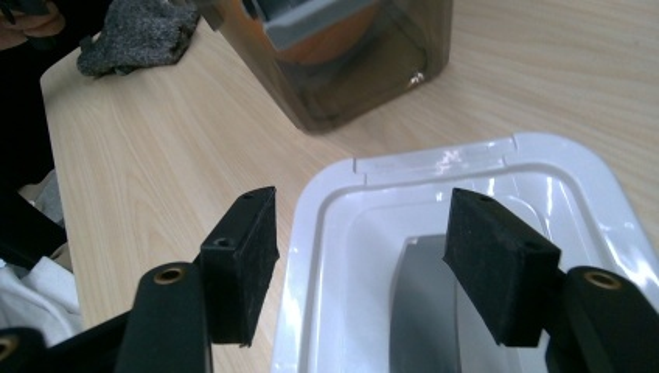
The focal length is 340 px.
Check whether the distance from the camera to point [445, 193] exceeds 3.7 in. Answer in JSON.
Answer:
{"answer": true}
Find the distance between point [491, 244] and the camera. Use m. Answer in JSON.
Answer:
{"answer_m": 0.080}
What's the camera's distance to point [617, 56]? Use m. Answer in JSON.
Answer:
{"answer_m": 0.205}
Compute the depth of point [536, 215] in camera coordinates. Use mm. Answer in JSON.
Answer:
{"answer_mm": 172}
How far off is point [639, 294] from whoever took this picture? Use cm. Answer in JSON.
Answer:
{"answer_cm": 6.1}
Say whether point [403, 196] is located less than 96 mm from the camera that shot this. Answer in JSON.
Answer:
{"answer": false}
